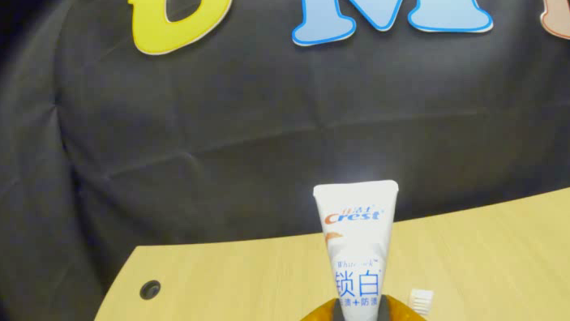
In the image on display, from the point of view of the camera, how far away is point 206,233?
2.359ft

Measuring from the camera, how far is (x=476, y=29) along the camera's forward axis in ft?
1.18

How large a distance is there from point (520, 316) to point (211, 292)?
1.628 ft

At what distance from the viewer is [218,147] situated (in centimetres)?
61.4

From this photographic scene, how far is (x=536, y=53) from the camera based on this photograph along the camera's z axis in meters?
0.33

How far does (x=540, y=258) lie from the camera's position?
22.5cm

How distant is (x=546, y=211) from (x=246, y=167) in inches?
27.20

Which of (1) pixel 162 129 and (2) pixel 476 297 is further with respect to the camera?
(1) pixel 162 129

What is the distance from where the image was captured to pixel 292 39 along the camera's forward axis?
1.611ft

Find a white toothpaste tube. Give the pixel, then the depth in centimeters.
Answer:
(357, 250), 12.2 centimeters

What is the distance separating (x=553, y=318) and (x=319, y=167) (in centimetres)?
56.3

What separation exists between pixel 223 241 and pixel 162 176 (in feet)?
0.91

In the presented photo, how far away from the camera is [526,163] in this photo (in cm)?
43.3

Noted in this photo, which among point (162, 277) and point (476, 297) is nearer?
point (476, 297)

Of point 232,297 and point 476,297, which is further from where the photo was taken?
point 232,297

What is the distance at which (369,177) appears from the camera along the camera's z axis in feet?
1.81

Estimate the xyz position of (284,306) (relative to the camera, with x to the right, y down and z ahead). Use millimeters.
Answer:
(-16, 245, 330)

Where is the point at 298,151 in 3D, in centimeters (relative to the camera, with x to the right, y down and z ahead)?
(3.0, -2.4, 57.5)
